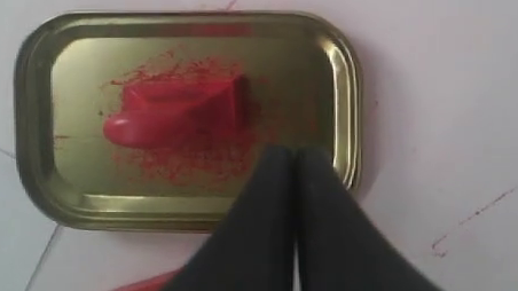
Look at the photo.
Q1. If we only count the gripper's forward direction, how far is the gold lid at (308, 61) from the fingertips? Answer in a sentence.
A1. The approach-axis offset between the TCP and the gold lid at (308, 61) is 0.101 m.

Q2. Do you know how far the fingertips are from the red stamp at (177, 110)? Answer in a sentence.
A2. Measured from the fingertips, the red stamp at (177, 110) is 0.111 m away.

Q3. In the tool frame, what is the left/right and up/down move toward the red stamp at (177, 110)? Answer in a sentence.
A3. Aligning the claw with the red stamp at (177, 110) in gripper coordinates takes 0.042 m to the left and 0.023 m down.

